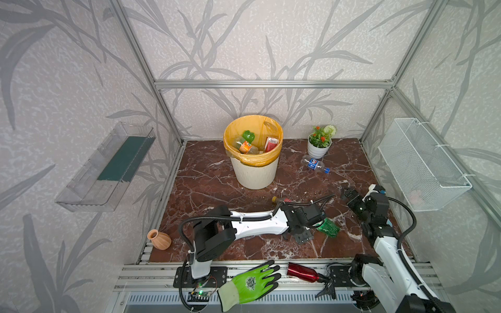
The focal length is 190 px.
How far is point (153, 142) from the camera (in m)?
0.780
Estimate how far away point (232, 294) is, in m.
0.704
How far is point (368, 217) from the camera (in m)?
0.675
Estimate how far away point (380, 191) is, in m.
0.741
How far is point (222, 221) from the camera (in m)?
0.505
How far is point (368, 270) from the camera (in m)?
0.620
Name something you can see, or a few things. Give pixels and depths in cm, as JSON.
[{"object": "white ribbed trash bin", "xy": [249, 177], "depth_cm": 90.4}, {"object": "black clamp", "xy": [329, 289], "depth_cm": 71.0}, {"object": "potted artificial plant", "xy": [319, 141], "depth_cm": 103.6}, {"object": "red spray bottle", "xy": [295, 270], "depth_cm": 72.8}, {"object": "green work glove", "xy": [258, 279], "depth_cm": 73.1}]
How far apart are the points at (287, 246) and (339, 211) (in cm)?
31.0
